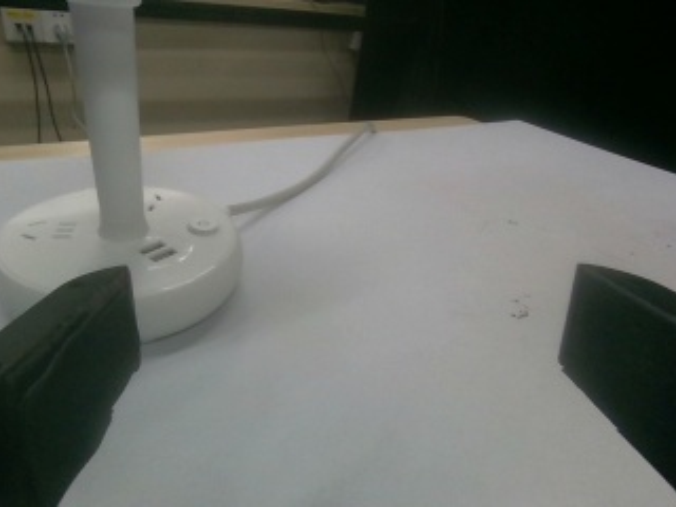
Input: In this picture, how far from the camera is the button at 201,227?
[A] 490mm
[B] 233mm
Output: [B]
Input: what is distance of the slim stem at 113,117 to the camera
[A] 187mm
[B] 100mm
[C] 53mm
[D] 28mm
Output: [A]
Input: Work out how far point 170,446 is from the camera's viewpoint.
[A] 36mm
[B] 75mm
[C] 334mm
[D] 159mm
Output: [D]
